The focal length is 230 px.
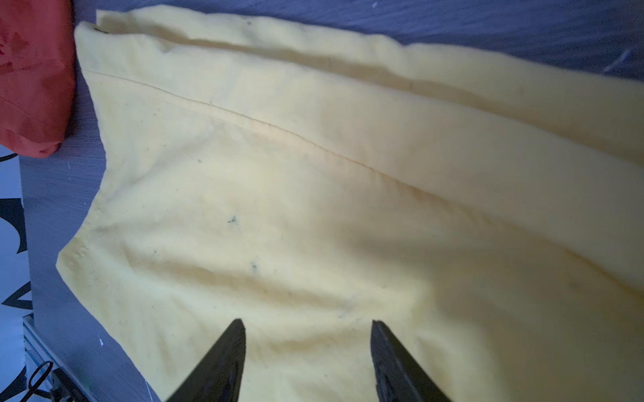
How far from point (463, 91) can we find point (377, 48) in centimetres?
4.7

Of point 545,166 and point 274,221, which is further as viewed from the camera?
point 274,221

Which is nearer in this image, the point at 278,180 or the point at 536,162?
the point at 536,162

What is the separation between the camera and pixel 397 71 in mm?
115

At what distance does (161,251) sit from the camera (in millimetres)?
194

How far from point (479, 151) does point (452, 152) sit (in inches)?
0.42

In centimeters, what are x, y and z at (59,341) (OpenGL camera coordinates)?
(-45.8, -24.0, -41.4)

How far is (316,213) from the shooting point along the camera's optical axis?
0.14 meters

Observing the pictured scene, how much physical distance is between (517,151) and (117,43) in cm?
25.8

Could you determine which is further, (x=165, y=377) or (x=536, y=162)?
(x=165, y=377)

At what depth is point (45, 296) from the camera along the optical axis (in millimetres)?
431

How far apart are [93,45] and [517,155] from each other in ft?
0.94

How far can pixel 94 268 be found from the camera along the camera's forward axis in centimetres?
24.8

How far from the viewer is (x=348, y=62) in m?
0.12

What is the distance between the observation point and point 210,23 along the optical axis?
15.8cm

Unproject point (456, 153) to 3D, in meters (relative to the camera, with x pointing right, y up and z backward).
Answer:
(0.071, 0.022, -0.108)

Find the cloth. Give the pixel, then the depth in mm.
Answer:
(314, 174), 132 mm

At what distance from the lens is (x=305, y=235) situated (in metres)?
0.14
